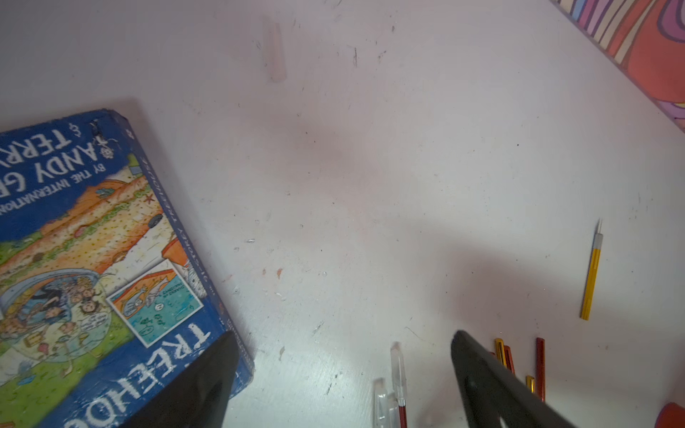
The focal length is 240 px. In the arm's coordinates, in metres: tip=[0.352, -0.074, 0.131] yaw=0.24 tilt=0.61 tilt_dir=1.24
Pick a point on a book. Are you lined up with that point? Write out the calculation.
Book: at (92, 259)
Where the gripper would land, going straight down: (295, 278)
Error right in the picture ≈ -0.123 m
Error up in the picture ≈ 0.026 m
Picture right, in the arm's axes = (cos(yaw), sin(yaw)) = (cos(0.24), sin(0.24)) = (0.971, 0.238)
Picture up, in the arm's axes = (-sin(yaw), cos(yaw)) = (-0.238, 0.971)
Move = error right · picture right + error up · picture up = -0.123 · (0.971, 0.238) + 0.026 · (-0.238, 0.971) = (-0.126, -0.004) m
Target = tip + move = (0.352, -0.074) + (-0.126, -0.004) = (0.226, -0.078) m
Distance to move = √((-0.126)² + (-0.004)²) = 0.126 m
Lined up (within 0.02 m)? 0.126 ≥ 0.02, so no
